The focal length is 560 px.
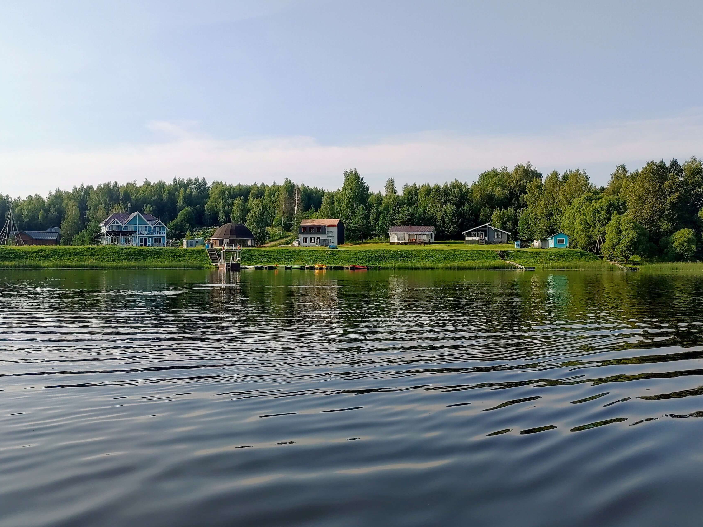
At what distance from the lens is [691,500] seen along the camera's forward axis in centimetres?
697

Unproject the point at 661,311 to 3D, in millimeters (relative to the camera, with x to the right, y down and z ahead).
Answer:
(15764, 2472, 28339)

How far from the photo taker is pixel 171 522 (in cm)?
640

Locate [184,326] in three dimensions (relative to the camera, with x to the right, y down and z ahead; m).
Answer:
(-7.03, 2.66, 23.49)

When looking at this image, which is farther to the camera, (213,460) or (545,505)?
(213,460)

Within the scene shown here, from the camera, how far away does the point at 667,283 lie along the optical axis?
166 feet

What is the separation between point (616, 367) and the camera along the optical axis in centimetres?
1496

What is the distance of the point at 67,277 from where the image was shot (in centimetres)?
5960

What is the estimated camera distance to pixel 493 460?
8.16 m

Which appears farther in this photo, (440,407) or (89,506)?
(440,407)

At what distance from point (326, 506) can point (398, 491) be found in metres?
0.99

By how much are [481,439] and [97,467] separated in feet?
19.2

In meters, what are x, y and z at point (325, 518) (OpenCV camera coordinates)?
(-0.30, 2.95, 6.44)

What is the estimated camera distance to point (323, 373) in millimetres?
14167

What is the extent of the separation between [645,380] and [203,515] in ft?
36.8

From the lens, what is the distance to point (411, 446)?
28.7 feet

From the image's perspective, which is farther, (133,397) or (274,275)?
(274,275)

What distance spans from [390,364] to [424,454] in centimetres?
690

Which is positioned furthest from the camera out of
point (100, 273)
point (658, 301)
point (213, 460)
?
point (100, 273)

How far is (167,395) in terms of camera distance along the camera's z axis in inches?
474

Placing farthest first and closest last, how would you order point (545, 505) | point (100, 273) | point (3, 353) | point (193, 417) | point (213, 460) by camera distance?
point (100, 273) > point (3, 353) > point (193, 417) > point (213, 460) > point (545, 505)

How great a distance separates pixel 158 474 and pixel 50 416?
13.6 ft

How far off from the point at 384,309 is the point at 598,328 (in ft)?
36.1
